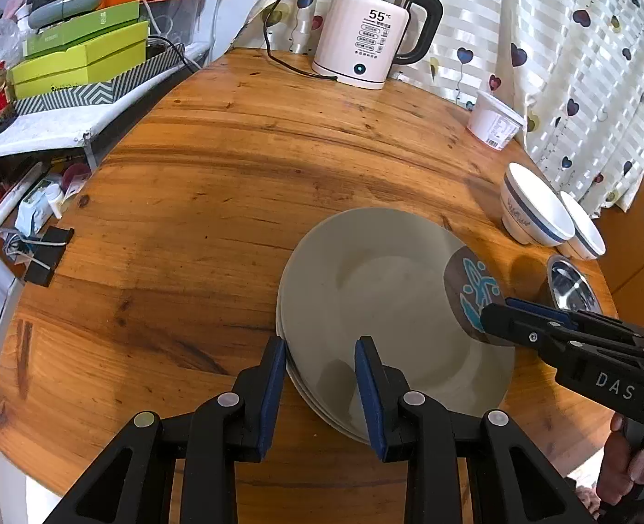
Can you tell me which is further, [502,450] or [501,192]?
[501,192]

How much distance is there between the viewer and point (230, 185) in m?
0.215

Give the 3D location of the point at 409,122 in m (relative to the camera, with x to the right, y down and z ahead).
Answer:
(0.135, -0.217, 0.388)

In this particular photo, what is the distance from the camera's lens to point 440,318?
15.9cm

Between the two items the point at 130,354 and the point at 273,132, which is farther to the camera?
the point at 273,132

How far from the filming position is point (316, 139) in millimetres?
284

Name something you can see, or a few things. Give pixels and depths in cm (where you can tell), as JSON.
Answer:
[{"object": "white lidded tub", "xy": [495, 123], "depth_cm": 41.0}, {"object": "round wooden table", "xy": [228, 171], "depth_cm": 22.4}, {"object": "electric kettle", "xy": [366, 33], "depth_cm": 35.5}, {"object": "binder clip", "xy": [46, 254]}]

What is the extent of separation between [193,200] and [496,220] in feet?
1.056

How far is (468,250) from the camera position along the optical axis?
18.2cm

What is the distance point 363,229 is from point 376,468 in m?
0.139

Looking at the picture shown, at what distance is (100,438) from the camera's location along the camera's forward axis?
0.093 m

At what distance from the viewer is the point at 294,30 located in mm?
484

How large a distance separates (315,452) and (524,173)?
1.189 ft

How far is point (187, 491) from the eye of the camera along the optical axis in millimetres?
39

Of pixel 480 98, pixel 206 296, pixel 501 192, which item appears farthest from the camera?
pixel 480 98

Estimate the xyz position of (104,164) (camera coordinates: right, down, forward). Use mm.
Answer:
(-205, -95, 199)

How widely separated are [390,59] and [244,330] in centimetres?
51.8

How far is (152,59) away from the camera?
307 millimetres
